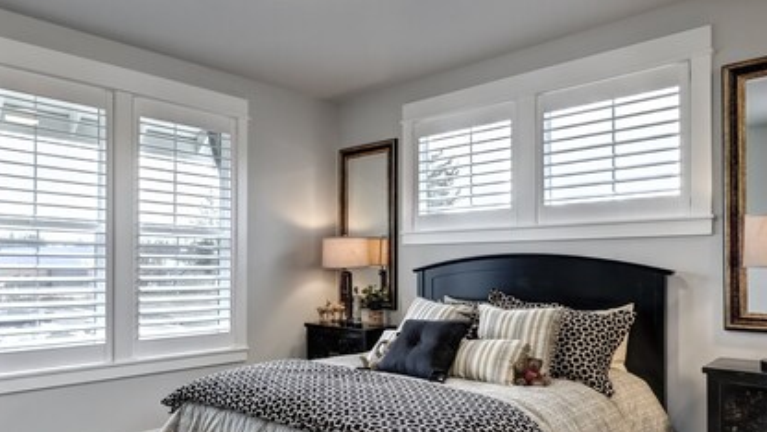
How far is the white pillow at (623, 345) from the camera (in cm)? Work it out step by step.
Edges: (621, 305), (625, 369)
Physical span ≈ 36.6 cm
Apparent span = √((625 - 621)² + (369 - 305)²) = 64 px
Focal length ≈ 590 px
Distance = focal length × physical span / apparent span = 590 × 36.6 / 64 = 337.4 cm
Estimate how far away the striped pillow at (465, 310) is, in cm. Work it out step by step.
Edges: (467, 297), (467, 338)
Physical span ≈ 24.2 cm
Apparent span = 338 - 297 = 41 px
Distance = focal length × physical span / apparent span = 590 × 24.2 / 41 = 348.2 cm
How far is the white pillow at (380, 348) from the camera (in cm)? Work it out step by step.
Edges: (394, 329), (364, 367)
Physical span ≈ 28.6 cm
Apparent span = √((394 - 364)² + (367 - 329)²) = 48 px
Distance = focal length × physical span / apparent span = 590 × 28.6 / 48 = 351.5 cm
